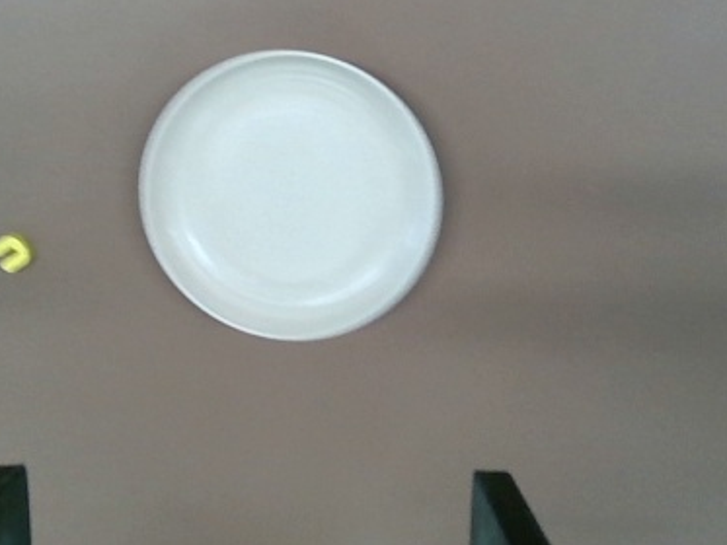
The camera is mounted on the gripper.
[INFO] depth reading for the plate at <291, 176> (centimetres): 52.1
[INFO] hand-cam up/down offset from the gripper's centerline to the plate at <291, 176> (centimetres): 4.4 up
[INFO] the plate at <291, 176> lateral position vs fingertips (centimetres): 0.3 to the right
